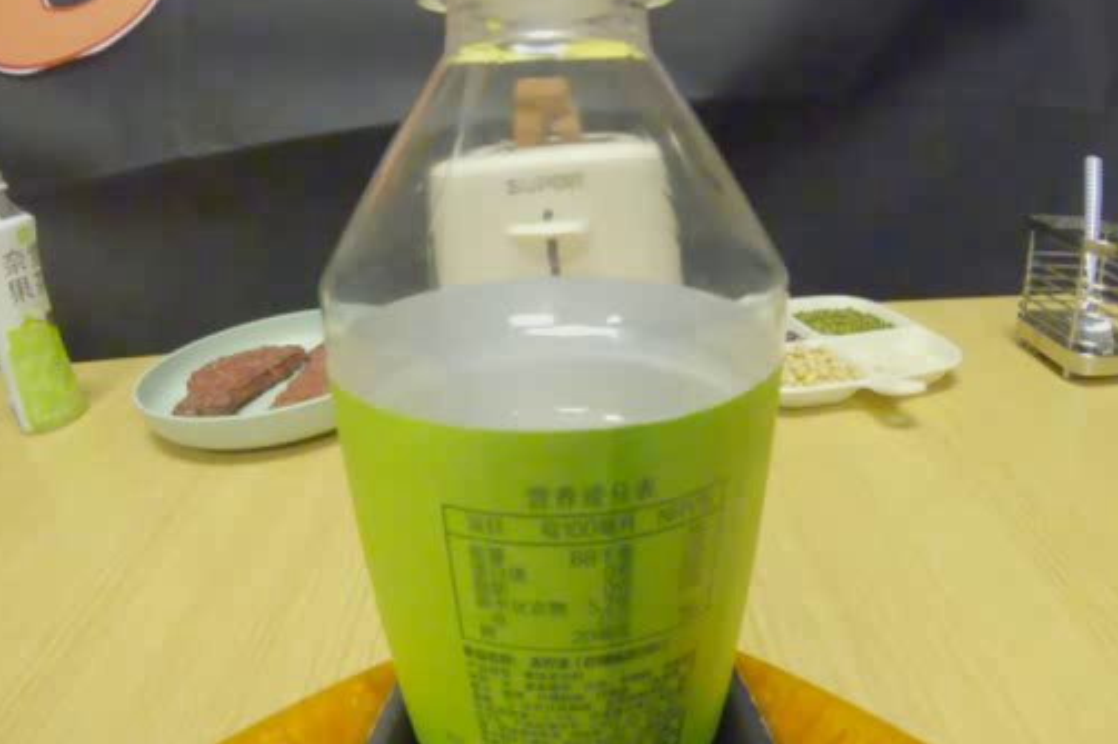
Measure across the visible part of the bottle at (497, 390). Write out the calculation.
Actual size ≈ 5.6 cm
Edge pixels: (338, 412), (781, 351)
Size in the image = sqrt((781 - 338)^2 + (412 - 351)^2) = 447 px
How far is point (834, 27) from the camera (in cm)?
54.8
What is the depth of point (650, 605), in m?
0.087
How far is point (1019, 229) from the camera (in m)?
0.629
